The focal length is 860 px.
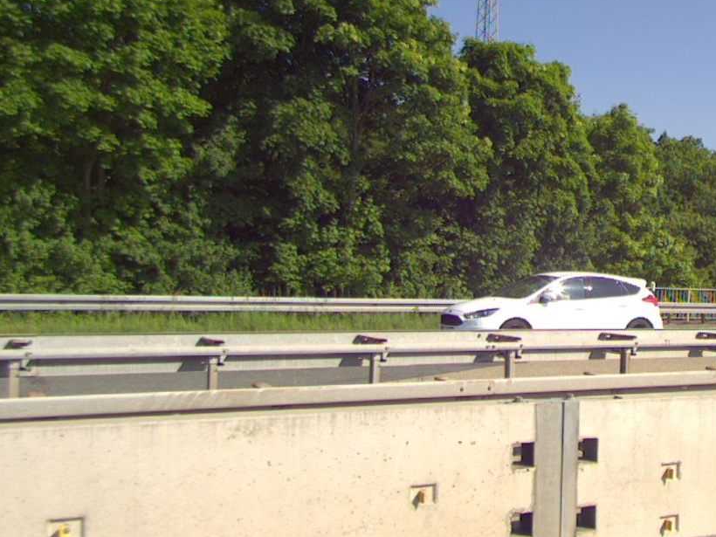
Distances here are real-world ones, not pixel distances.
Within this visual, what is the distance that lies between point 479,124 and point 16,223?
13.7 metres

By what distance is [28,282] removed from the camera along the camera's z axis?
67.7 ft

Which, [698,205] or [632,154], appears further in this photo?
[698,205]

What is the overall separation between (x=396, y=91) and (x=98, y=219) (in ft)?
25.2

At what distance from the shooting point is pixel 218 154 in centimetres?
2223

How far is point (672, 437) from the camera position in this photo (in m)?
4.50

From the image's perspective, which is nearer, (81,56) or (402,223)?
(81,56)

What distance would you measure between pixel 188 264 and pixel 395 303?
494cm

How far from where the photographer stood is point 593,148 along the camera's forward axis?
93.1 ft

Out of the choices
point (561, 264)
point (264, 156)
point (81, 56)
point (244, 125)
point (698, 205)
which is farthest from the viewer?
point (698, 205)

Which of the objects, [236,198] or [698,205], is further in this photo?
[698,205]

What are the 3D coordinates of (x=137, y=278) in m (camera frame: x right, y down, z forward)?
(-5.18, 0.23, 22.67)

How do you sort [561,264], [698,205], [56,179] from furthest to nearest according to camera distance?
[698,205]
[561,264]
[56,179]

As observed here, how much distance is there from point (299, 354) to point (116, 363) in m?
1.43

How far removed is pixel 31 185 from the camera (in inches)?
792

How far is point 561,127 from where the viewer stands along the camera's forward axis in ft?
90.5

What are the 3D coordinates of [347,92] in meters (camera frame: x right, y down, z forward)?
(-0.18, -4.67, 24.41)

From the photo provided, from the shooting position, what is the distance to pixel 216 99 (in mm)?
24839

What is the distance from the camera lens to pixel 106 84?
23440 millimetres

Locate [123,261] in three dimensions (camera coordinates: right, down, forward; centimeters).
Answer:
(-540, -15, 2232)

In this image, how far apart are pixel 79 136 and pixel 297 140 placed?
6224 mm

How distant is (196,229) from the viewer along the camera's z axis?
22816 millimetres

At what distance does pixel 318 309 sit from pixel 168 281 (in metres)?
3.91
